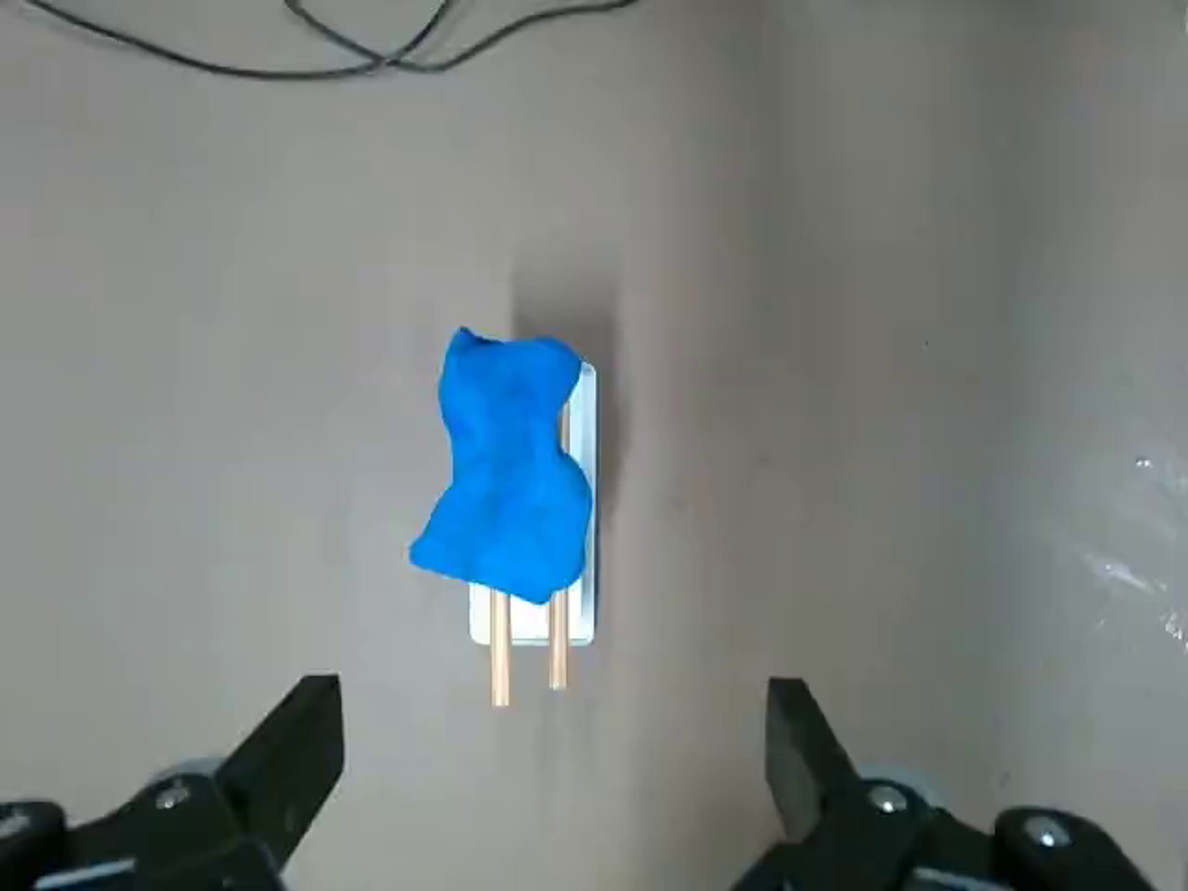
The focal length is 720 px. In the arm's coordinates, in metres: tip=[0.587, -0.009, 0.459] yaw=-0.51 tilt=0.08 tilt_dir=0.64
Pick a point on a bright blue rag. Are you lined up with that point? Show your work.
Bright blue rag: pixel (505, 529)
Spot straight below the gripper: (576, 511)
Error right in the picture ≈ -0.043 m
Error up in the picture ≈ -0.009 m
Picture right, in the arm's axes = (cos(yaw), sin(yaw)) = (cos(-0.51), sin(-0.51)) = (0.873, -0.488)
Picture up, in the arm's axes = (-sin(yaw), cos(yaw)) = (0.488, 0.873)
Move = error right × picture right + error up × picture up = -0.043 × (0.873, -0.488) + (-0.009) × (0.488, 0.873) = (-0.042, 0.013) m
Target = tip + move = (0.587, -0.009) + (-0.042, 0.013) = (0.545, 0.004) m
Distance to move = √((-0.042)² + 0.013²) = 0.044 m
Lined up (within 0.02 m)? 0.044 ≥ 0.02, so no
